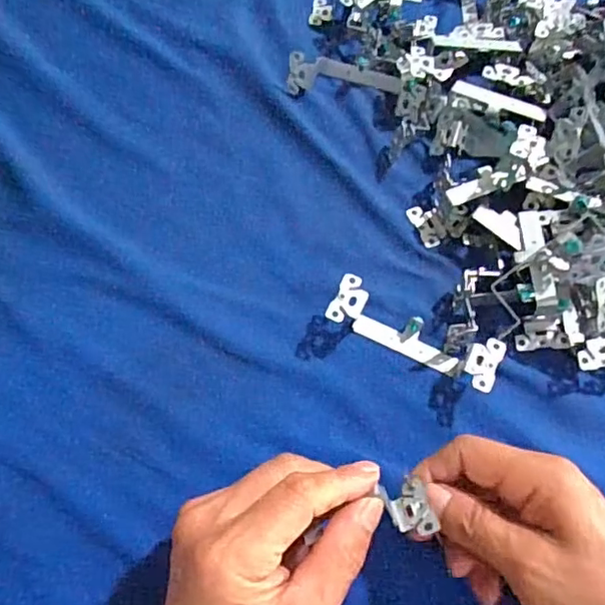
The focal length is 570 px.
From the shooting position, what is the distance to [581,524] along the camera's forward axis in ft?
0.812

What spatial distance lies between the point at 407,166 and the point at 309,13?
170 millimetres

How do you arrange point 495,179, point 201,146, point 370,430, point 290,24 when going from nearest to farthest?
1. point 370,430
2. point 495,179
3. point 201,146
4. point 290,24

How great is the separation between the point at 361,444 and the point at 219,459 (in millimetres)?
85

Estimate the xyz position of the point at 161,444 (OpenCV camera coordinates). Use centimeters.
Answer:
(-8.4, 8.5, 34.4)

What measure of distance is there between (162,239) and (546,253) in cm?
25.3

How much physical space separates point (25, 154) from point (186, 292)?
0.552ft

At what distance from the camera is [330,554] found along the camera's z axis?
0.824 feet

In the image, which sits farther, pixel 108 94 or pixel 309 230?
pixel 108 94

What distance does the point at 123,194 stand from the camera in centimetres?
41.1

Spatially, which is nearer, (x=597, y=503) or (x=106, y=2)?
(x=597, y=503)

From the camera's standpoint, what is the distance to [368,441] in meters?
0.349

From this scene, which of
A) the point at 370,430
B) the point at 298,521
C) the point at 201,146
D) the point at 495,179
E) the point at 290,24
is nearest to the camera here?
the point at 298,521

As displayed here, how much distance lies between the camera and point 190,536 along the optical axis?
0.810ft

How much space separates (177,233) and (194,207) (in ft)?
0.078

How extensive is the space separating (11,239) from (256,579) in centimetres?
28.9

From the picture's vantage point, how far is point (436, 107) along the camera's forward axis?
1.404 feet

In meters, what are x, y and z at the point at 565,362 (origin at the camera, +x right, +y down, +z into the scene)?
(0.166, 0.038, 0.362)

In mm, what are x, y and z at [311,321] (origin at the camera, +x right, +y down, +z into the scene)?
(6, 12, 377)

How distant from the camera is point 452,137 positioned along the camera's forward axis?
16.41 inches

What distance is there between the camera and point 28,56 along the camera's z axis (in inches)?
18.02

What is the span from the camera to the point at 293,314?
0.378m
